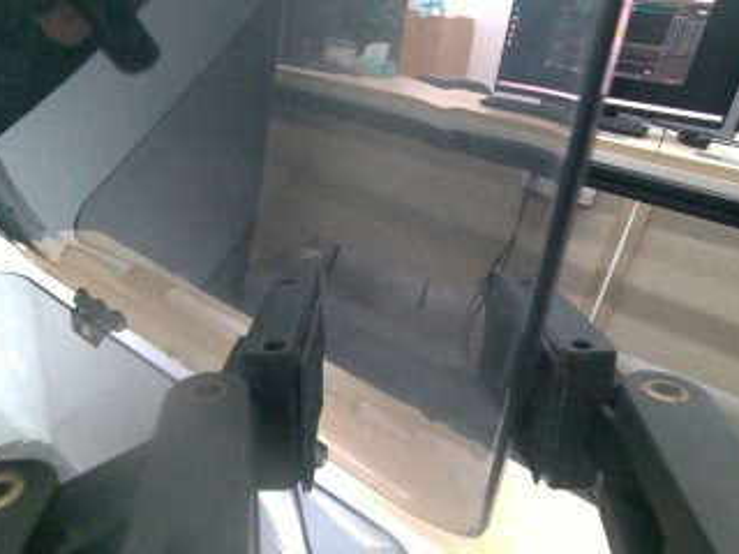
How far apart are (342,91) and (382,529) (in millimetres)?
100

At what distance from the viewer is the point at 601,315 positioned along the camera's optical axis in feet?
4.199

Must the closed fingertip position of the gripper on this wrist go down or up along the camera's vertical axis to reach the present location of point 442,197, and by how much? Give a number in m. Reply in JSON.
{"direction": "up", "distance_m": 0.019}

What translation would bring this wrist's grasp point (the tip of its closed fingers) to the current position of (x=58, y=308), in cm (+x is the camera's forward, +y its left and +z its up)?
(9.7, 13.9, -0.7)

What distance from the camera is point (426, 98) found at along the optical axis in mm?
78

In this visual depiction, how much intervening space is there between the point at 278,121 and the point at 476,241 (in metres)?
0.046

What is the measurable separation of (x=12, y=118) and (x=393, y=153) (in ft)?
0.514

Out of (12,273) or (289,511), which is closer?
(289,511)

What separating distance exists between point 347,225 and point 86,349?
164 mm

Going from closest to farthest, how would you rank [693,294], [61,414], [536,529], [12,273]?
[12,273] → [61,414] → [536,529] → [693,294]

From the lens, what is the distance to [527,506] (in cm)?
29.4

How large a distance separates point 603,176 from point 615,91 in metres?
0.731

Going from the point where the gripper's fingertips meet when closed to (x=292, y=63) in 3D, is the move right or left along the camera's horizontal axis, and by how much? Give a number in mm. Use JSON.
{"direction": "left", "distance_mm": 22}

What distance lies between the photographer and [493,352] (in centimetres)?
8.2

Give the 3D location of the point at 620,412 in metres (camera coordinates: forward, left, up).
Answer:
(0.067, -0.033, -0.018)

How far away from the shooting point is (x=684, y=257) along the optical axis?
1139 millimetres

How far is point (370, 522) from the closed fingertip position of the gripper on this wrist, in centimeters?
5.6

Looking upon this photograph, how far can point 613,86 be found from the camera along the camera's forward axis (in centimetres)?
139.5

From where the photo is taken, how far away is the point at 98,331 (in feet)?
0.641

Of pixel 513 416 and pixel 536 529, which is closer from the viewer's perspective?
pixel 513 416

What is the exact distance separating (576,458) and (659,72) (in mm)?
1552

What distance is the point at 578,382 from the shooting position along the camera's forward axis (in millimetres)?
72

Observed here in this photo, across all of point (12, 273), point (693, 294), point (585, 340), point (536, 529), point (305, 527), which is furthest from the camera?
point (693, 294)

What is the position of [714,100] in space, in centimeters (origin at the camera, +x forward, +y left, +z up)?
(126.7, -87.3, 44.7)

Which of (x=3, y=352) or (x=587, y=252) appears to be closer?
(x=3, y=352)

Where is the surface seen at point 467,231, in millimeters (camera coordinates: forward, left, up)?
(80, -16, 7)

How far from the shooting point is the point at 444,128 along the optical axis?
7.8 cm
